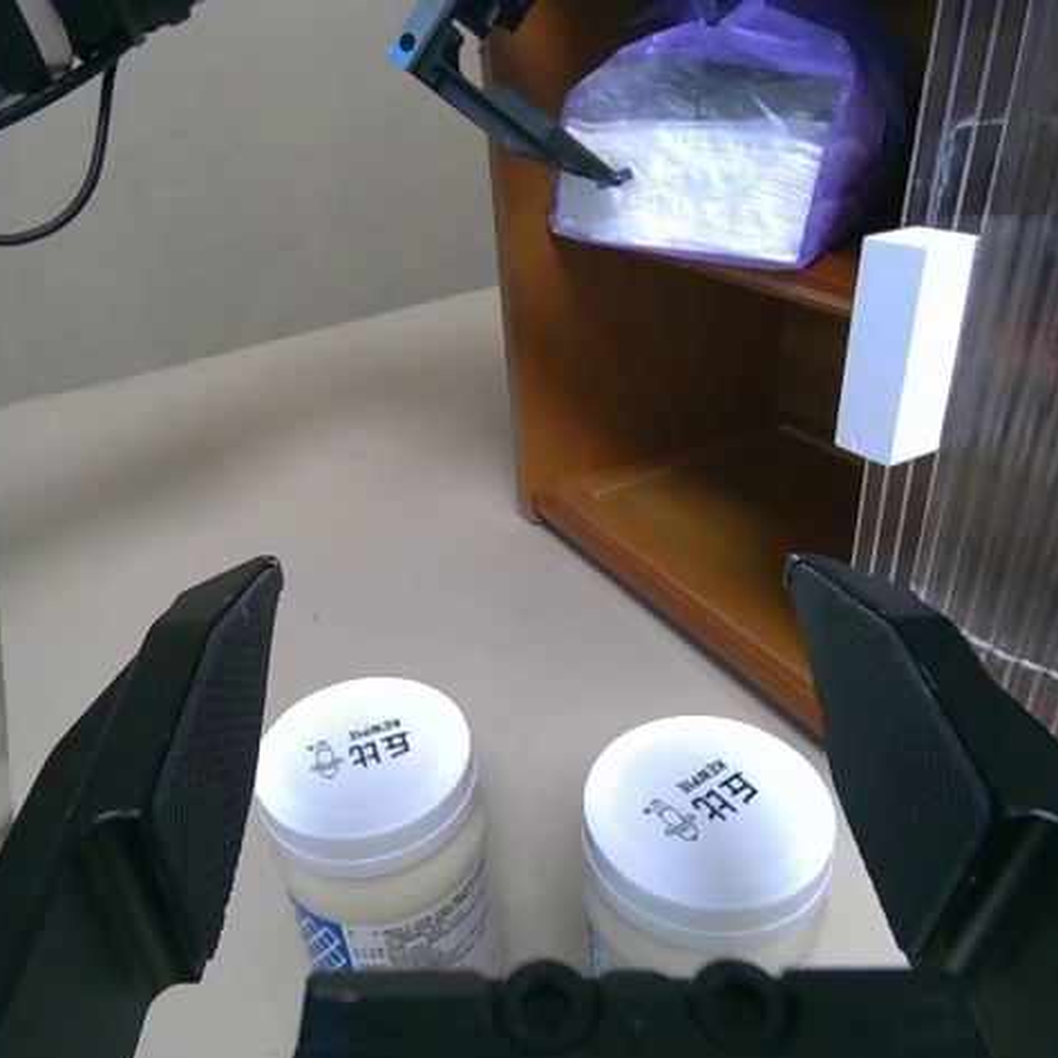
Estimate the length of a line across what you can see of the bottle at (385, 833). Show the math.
Physical size ≈ 4.6 cm
Edges: (276, 851), (484, 818)
Apparent size = √((484 - 276)² + (851 - 818)²) = 211 px
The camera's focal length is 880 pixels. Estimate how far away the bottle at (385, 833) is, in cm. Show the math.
Depth = focal length × physical size / apparent size = 880 × 4.6 / 211 = 19.2 cm
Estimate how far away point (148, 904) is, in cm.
7.1
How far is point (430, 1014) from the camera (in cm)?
6.0
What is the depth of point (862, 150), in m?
0.243
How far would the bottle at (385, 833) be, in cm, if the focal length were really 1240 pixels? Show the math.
Depth = focal length × physical size / apparent size = 1240 × 4.6 / 211 = 27.0 cm
